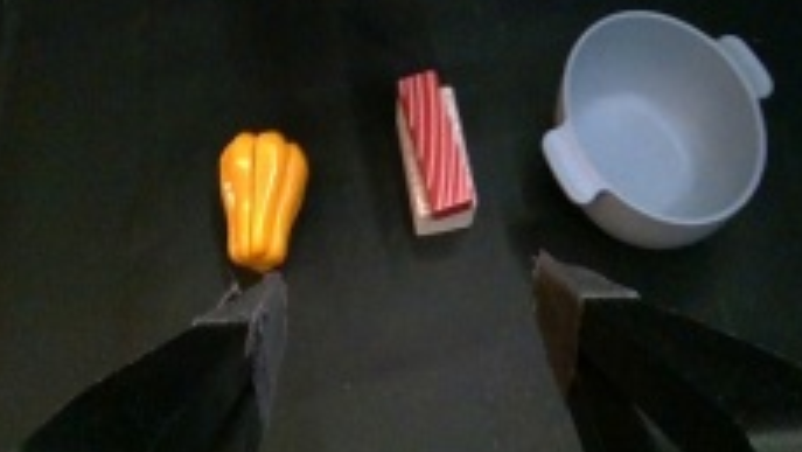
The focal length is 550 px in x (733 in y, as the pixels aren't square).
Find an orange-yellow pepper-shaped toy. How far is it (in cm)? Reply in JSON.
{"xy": [257, 194], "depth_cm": 30.2}
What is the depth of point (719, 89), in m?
0.339
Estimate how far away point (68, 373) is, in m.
0.294
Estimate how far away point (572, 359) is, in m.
0.127
